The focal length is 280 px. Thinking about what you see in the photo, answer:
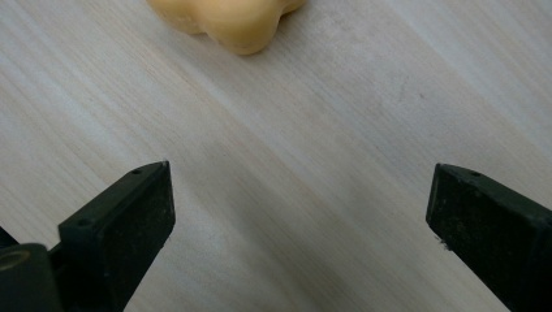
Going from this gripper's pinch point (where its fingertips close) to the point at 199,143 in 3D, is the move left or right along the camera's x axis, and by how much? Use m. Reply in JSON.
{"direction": "left", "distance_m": 0.043}

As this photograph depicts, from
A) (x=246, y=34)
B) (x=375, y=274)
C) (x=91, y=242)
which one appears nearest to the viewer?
(x=91, y=242)

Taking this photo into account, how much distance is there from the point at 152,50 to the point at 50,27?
0.050 meters

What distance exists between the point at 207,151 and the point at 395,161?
0.085 metres

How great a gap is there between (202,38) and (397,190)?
4.46 inches

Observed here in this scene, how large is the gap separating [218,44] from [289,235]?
9.4 cm

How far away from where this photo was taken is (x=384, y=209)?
0.128 metres

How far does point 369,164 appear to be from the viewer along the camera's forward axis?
0.420 feet

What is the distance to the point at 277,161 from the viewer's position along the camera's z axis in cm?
12.9

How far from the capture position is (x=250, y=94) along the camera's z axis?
0.424ft

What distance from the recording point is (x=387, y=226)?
128 mm

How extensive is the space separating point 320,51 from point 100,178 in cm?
11.7

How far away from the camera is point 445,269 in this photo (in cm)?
12.7

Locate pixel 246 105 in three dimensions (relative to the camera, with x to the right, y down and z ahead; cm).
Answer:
(-1.3, -2.3, 12.9)

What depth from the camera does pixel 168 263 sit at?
0.425 ft

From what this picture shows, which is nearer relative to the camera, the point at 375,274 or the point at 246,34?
the point at 246,34

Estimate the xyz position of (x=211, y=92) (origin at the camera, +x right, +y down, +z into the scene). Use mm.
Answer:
(-29, -29, 130)

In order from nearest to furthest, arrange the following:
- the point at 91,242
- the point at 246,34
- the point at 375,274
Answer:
the point at 91,242
the point at 246,34
the point at 375,274

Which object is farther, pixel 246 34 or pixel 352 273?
pixel 352 273

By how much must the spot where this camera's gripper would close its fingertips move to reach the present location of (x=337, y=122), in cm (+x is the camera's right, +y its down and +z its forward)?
(1.9, -2.1, 1.6)

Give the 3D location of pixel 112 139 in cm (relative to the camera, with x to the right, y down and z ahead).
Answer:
(-7.5, -0.7, 13.0)

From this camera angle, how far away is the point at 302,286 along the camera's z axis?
0.128 metres

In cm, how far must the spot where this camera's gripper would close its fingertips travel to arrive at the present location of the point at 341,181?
2.7

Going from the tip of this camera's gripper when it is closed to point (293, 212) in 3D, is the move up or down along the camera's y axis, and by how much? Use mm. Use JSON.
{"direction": "down", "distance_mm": 19}

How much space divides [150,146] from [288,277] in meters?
0.087

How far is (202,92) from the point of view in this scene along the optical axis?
5.10 inches

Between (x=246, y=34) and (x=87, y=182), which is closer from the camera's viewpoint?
(x=246, y=34)
